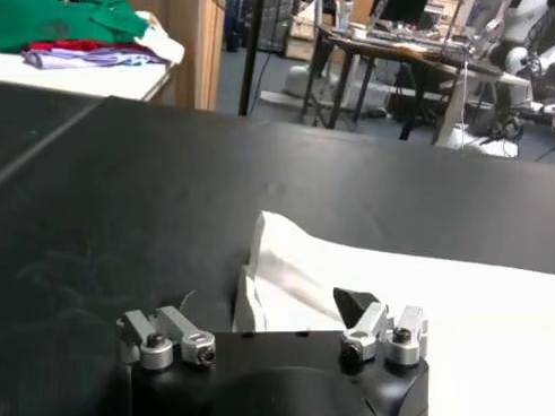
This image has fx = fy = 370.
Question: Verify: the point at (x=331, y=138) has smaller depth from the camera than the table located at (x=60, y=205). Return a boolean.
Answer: False

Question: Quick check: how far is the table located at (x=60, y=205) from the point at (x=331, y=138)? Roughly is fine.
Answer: My estimate is 38 cm.

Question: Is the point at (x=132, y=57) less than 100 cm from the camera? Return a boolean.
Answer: True

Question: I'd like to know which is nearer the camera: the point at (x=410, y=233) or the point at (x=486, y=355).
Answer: The nearer one is the point at (x=486, y=355).

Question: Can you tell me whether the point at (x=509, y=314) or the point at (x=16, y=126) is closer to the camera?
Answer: The nearer one is the point at (x=509, y=314).

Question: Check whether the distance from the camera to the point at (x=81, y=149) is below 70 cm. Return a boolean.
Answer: True

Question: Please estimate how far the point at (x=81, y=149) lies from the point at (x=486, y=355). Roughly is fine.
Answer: It comes to 41 cm.

